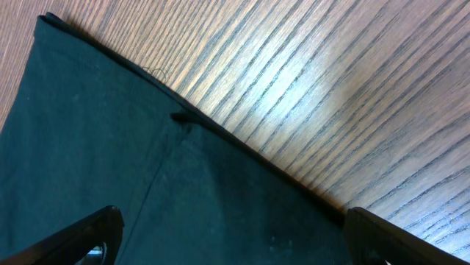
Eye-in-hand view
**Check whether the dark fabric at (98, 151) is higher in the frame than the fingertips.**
Yes.

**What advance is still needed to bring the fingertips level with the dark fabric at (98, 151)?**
4.1 inches.

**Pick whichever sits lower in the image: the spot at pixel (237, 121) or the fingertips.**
The fingertips.

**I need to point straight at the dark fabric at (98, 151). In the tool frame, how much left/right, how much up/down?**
4.5 inches left, then 1.1 inches down.

